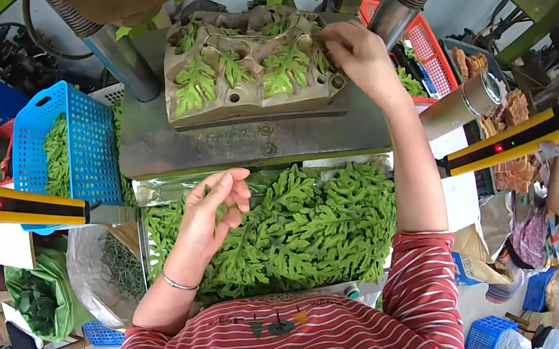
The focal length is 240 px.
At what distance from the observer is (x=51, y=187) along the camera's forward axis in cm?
46.7

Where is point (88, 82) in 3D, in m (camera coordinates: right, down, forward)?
(-1.147, -0.590, 1.075)

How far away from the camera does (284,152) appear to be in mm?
354

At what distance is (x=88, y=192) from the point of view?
0.408 m

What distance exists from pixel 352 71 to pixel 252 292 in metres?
0.366

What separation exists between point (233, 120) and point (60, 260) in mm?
818

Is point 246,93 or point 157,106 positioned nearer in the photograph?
point 246,93

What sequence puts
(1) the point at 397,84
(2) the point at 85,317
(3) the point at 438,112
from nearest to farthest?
(1) the point at 397,84
(3) the point at 438,112
(2) the point at 85,317

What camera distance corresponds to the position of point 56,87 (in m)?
0.361

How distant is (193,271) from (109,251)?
0.627m

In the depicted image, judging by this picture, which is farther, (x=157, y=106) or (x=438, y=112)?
(x=438, y=112)

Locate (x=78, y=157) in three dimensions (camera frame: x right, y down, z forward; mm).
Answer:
(-422, -41, 385)

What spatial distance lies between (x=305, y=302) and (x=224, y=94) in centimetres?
29.0

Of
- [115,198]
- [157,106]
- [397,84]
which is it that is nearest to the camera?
[397,84]

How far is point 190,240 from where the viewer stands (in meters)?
0.275

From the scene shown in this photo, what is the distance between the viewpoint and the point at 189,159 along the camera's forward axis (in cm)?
33.8

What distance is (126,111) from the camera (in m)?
0.337

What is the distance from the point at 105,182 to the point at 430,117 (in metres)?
0.760

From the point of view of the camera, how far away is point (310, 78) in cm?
31.1

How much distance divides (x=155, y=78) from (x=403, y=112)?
14.23 inches

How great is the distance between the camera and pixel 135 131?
1.093 ft

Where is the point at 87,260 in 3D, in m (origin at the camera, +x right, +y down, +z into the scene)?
(-0.628, 0.289, 0.582)

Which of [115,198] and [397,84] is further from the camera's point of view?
[115,198]
